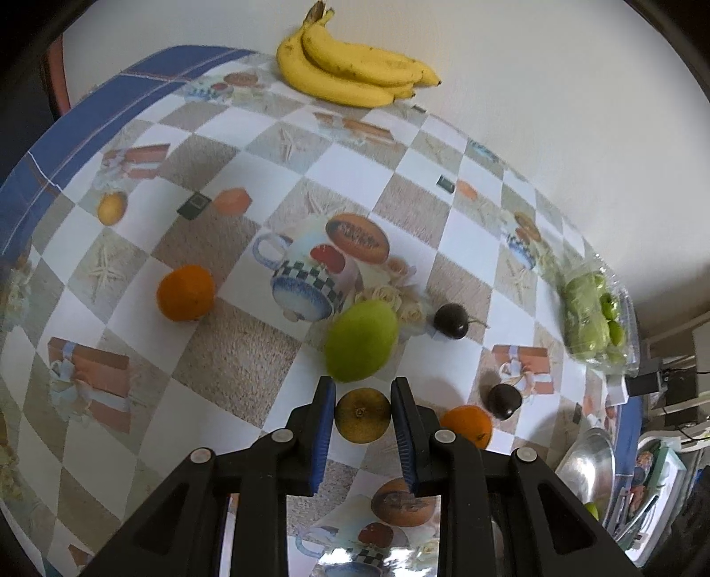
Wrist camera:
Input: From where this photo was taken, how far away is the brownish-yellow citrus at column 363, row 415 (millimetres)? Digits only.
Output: 112
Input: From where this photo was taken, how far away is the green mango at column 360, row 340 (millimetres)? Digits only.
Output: 148
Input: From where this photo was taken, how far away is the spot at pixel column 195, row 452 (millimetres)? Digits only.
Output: 64
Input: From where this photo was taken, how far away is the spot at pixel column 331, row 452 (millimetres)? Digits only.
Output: 154
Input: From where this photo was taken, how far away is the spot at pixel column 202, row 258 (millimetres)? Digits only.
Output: 165
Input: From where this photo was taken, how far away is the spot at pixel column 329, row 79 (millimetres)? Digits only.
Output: 235
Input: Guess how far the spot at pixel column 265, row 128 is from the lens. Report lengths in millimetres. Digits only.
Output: 215
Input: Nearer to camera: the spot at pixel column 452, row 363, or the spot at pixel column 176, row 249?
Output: spot at pixel column 176, row 249
